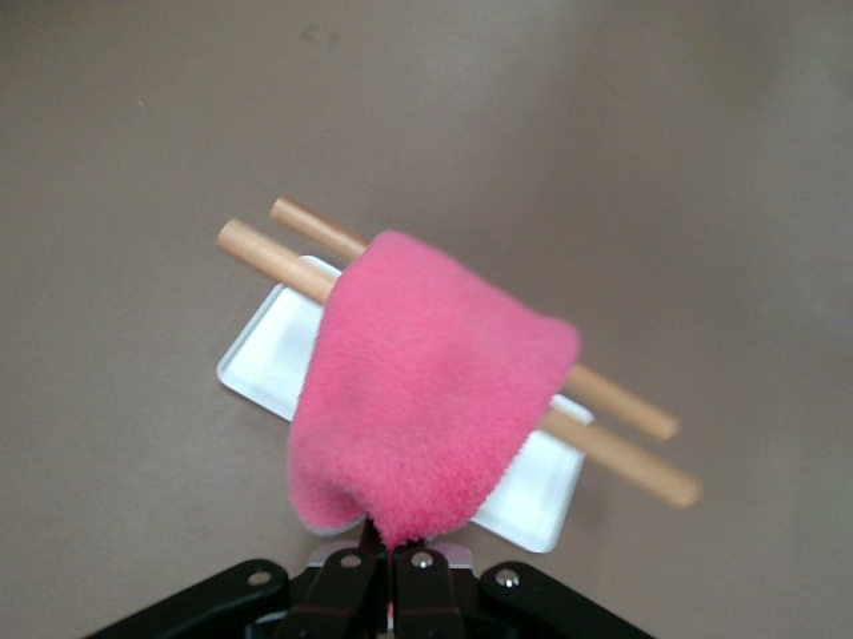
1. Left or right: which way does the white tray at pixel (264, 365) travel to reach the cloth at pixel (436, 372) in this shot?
right
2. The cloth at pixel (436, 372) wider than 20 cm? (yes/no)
No
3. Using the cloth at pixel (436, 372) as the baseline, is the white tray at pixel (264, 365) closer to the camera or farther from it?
farther
